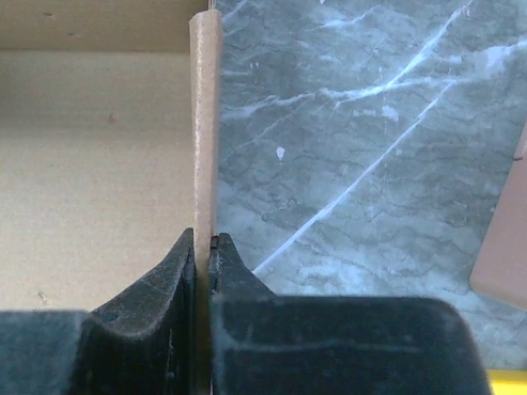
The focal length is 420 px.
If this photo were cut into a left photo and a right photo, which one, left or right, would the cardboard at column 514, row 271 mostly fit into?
right
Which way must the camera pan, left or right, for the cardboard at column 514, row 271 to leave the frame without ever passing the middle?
left
